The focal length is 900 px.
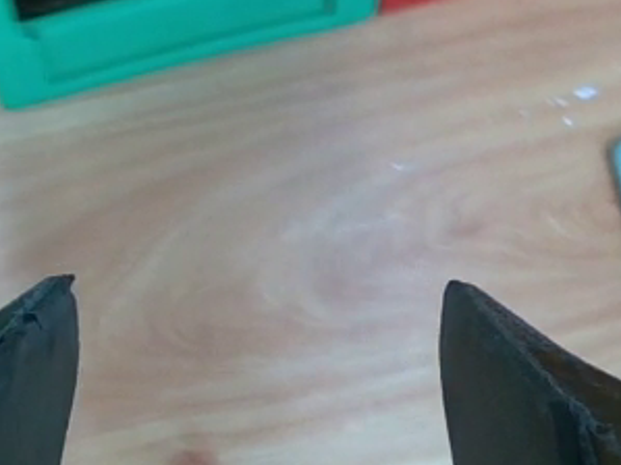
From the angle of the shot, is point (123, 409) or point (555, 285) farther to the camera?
point (555, 285)

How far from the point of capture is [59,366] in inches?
5.22

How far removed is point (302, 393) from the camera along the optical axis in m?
0.31

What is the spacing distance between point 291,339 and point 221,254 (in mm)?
39

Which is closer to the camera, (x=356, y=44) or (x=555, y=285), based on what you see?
(x=356, y=44)

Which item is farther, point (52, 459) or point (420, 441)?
point (420, 441)

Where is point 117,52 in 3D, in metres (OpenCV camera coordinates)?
(-0.057, -0.053, 0.260)

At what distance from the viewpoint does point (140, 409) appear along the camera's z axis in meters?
0.30

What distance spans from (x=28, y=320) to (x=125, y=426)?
18.7 centimetres

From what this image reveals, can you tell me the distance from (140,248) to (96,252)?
0.01m

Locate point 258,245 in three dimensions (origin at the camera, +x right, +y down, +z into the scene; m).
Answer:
(-0.018, 0.004, 0.309)

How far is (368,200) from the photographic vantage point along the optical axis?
31.9cm

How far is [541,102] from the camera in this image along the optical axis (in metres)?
0.34

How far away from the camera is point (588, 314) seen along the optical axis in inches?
13.50

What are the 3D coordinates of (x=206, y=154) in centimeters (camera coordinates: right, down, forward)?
(-3.6, -2.7, 30.3)

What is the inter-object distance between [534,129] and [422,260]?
0.07m

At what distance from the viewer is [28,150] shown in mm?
288

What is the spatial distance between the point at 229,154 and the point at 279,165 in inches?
0.70

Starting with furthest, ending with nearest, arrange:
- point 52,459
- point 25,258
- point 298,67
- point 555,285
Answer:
point 555,285
point 298,67
point 25,258
point 52,459

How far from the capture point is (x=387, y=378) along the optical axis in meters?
0.32

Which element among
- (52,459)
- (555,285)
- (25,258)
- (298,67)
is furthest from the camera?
(555,285)

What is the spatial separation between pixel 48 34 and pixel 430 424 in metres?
0.19

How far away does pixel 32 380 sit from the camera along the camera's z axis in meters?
0.12
